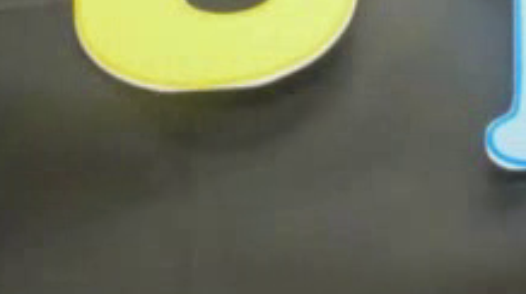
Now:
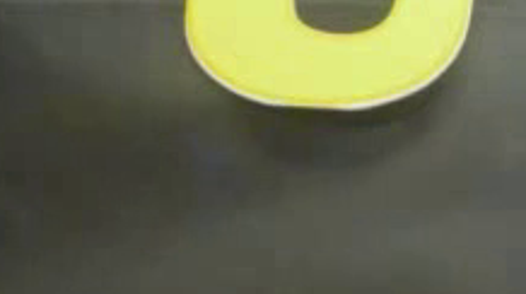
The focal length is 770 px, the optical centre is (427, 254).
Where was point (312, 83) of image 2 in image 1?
[208, 65]
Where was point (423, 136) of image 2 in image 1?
[326, 105]
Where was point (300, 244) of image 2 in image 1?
[215, 229]
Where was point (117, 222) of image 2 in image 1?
[32, 228]
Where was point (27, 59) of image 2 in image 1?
out of view
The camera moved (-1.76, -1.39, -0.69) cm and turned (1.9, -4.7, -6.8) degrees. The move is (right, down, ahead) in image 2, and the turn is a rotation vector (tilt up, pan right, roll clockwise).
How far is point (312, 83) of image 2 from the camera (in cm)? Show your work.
Same point in image 1: (208, 65)
Lens distortion: too large to triangulate
Depth by eye ≈ 74.5 cm
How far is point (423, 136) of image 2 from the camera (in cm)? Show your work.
Same point in image 1: (326, 105)
Lens distortion: too large to triangulate
Depth by eye ≈ 74.2 cm
